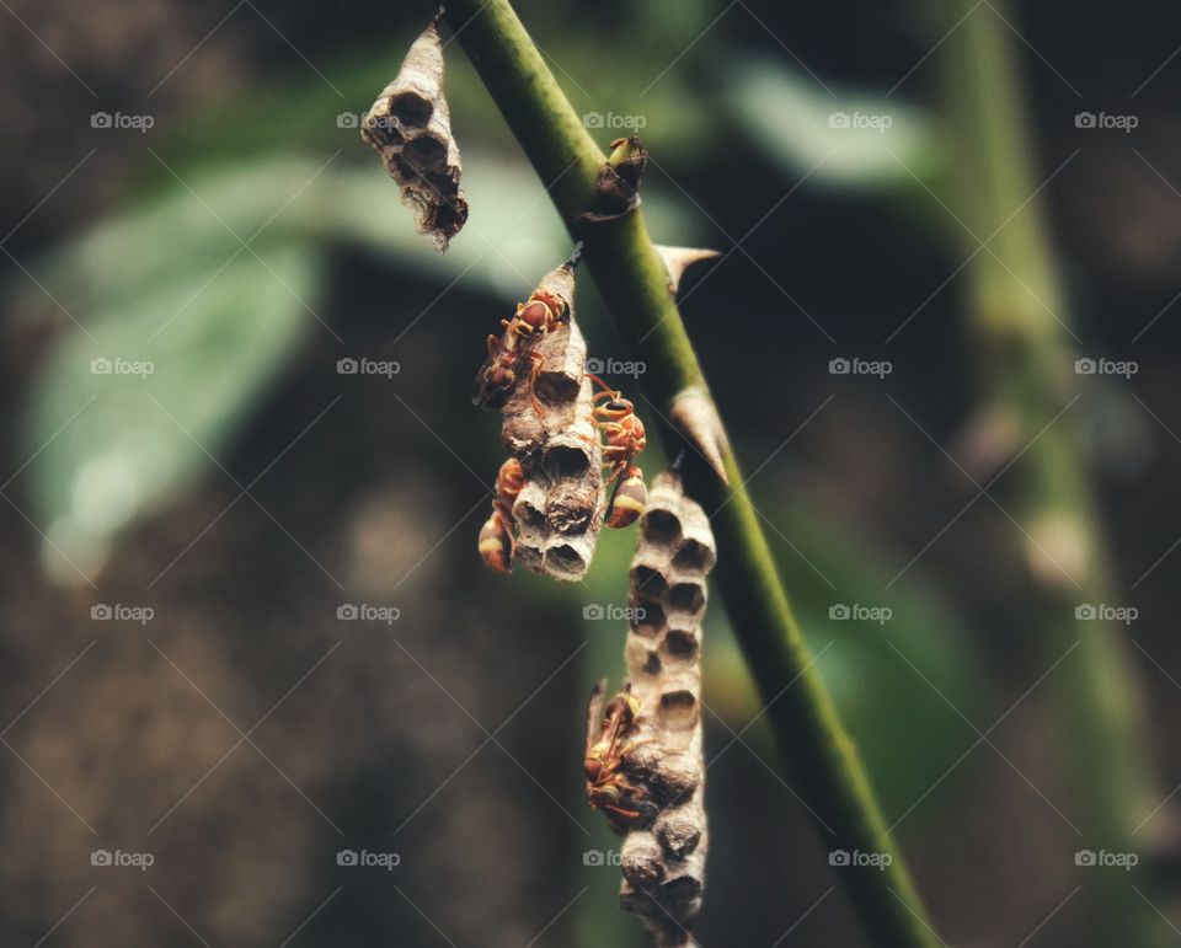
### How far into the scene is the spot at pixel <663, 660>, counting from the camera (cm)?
15.5cm

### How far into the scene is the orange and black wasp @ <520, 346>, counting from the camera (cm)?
14.9cm

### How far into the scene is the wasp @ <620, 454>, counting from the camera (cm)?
16.4cm

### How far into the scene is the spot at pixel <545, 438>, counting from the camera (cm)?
14.6cm

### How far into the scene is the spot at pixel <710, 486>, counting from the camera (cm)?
15.7cm

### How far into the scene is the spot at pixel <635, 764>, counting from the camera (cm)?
15.3cm

